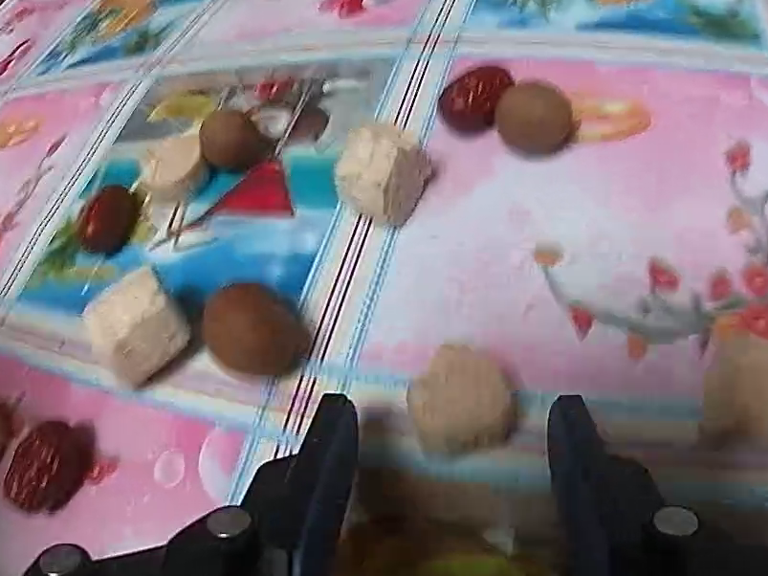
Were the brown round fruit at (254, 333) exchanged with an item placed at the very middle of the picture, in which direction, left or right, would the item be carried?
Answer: left
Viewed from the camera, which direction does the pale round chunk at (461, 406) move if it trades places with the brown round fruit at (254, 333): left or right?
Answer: left
